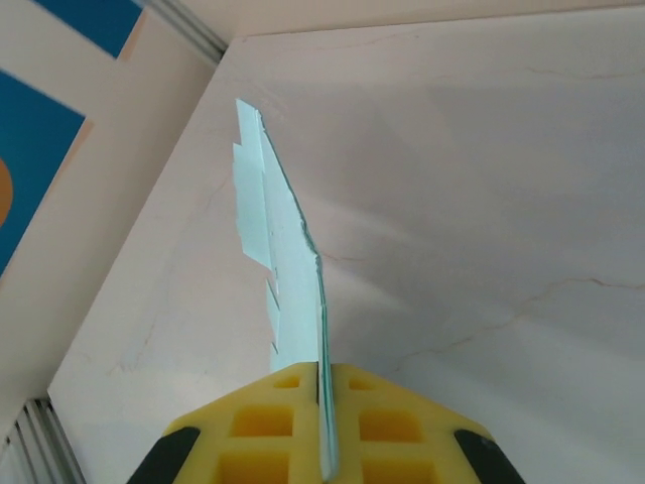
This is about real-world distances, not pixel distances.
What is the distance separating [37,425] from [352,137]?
2.245 ft

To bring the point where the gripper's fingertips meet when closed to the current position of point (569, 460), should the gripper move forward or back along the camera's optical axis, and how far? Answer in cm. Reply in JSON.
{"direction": "forward", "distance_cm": 15.5}

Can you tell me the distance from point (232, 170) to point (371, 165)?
0.24 meters

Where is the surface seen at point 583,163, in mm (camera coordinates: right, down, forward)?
(203, -60, 303)

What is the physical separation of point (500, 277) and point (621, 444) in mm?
126

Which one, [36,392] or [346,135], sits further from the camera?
[36,392]

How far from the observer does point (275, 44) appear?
623mm

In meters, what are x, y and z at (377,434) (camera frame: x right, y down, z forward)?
(0.010, 0.035, 0.072)

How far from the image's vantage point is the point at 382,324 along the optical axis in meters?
0.36

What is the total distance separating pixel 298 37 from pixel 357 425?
0.62 m

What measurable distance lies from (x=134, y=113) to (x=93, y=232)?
0.22 meters

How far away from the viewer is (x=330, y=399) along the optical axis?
0.234 feet

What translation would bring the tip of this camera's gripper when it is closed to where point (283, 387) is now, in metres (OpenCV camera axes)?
(-0.009, -0.005, -0.016)

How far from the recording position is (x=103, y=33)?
631 mm

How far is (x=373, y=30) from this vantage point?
498mm

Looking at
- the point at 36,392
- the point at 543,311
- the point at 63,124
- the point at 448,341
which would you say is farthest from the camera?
the point at 36,392

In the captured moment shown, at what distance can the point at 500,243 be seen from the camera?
0.32 metres

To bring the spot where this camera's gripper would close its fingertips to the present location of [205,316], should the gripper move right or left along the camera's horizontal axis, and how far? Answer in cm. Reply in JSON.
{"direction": "left", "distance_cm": 14.7}

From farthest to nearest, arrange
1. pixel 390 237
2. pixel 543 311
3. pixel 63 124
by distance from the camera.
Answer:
pixel 63 124
pixel 390 237
pixel 543 311

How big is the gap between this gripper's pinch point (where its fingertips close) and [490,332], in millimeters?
247

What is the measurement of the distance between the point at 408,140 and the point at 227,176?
28.2cm

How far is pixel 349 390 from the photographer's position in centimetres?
7.7

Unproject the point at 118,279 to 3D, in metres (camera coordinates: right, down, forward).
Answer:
(-0.338, 0.063, 0.659)

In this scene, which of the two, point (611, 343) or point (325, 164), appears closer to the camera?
point (611, 343)

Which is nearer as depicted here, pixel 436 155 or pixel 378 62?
pixel 436 155

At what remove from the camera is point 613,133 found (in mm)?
298

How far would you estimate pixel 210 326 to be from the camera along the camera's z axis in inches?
19.20
